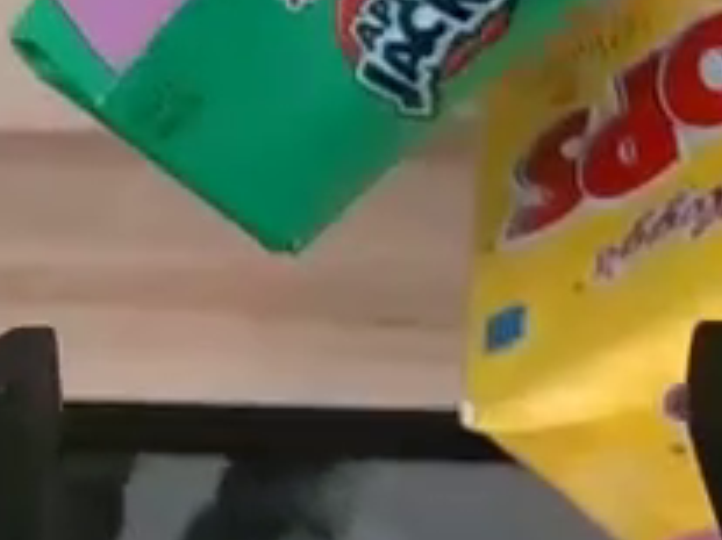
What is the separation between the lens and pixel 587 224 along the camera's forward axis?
0.519 ft

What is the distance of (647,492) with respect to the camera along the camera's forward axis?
146mm

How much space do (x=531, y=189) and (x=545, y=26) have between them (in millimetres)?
71

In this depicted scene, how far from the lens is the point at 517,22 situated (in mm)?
103

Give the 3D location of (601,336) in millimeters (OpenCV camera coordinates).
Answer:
(29, 8, 141)

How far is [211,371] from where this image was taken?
320mm

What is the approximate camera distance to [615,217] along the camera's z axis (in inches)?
6.10

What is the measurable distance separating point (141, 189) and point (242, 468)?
10.1 centimetres

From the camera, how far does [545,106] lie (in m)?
0.189

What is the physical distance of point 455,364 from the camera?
0.307 m

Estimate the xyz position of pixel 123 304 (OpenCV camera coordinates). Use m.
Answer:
(-0.065, 0.009, 0.307)

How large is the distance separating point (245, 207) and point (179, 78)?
1.7cm

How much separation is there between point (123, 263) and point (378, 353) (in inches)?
2.85

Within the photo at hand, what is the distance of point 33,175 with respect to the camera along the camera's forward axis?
282mm

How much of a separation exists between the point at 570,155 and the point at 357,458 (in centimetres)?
17.8

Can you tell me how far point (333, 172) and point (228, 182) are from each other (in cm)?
1.1

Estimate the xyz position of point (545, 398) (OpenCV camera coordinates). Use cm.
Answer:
(2.2, 1.5, 14.2)

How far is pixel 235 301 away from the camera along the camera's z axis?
302 millimetres
